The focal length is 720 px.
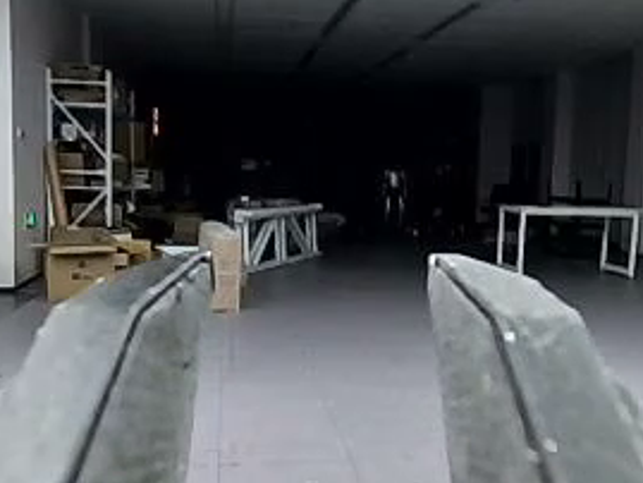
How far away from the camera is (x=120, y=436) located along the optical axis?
6.6cm

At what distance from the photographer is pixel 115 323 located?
0.073m

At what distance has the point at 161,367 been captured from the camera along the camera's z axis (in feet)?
0.250

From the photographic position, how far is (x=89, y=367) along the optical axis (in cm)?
6.8

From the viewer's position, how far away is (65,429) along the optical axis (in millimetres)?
63
